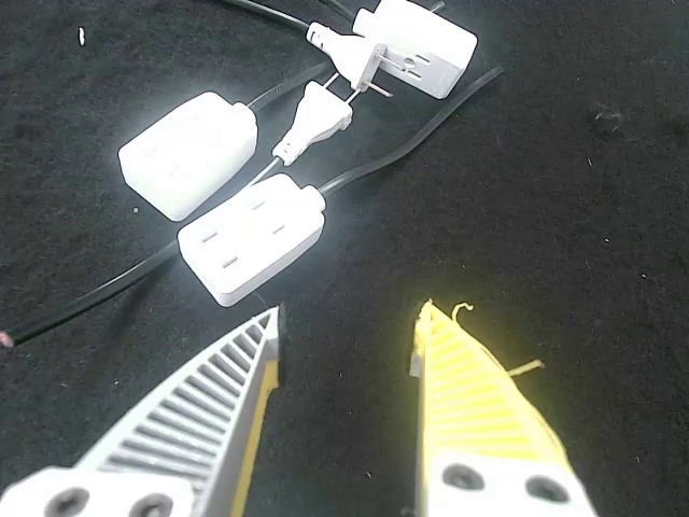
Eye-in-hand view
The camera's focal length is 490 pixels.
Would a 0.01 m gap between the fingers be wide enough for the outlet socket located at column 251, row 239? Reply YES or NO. NO
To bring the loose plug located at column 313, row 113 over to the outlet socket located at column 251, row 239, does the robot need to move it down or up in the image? Down
